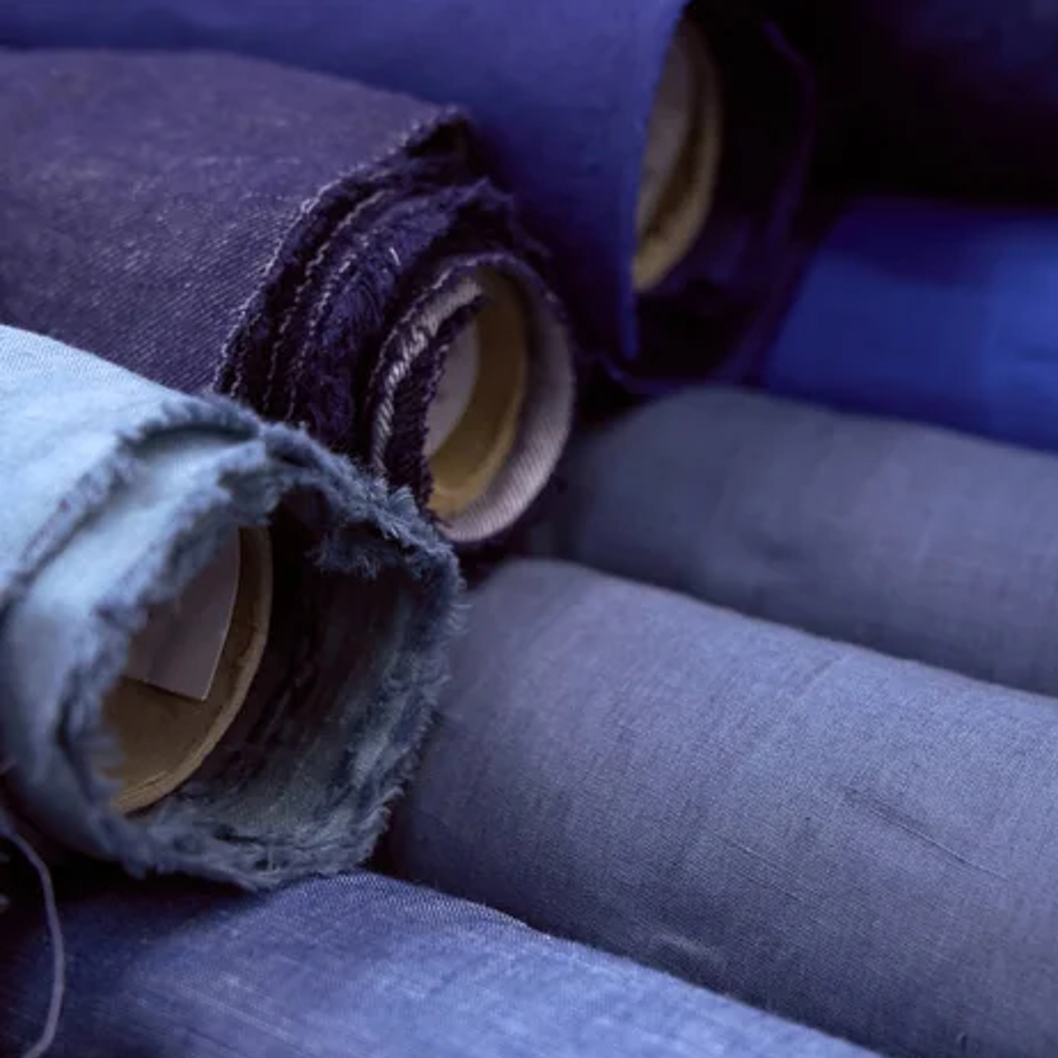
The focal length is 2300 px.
Question: Tell me the distance from the viewpoint to the cardboard tube at (182, 720). Answer in meters.
Answer: 0.371 m.

Question: What's the depth of the paper label at (188, 630) in this frame? Answer in meters.
Answer: 0.360 m.

